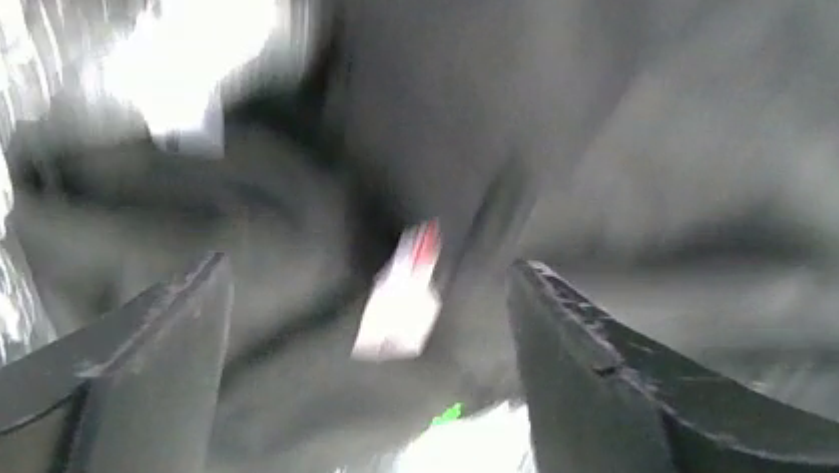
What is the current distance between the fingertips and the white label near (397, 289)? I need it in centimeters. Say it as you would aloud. eleven centimetres
